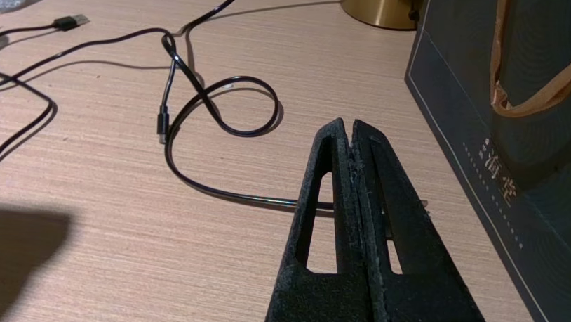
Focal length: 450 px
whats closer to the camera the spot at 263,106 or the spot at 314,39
The spot at 263,106.
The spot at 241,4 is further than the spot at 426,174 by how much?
17.9 cm.
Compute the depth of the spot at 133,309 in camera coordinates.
25.4 cm.
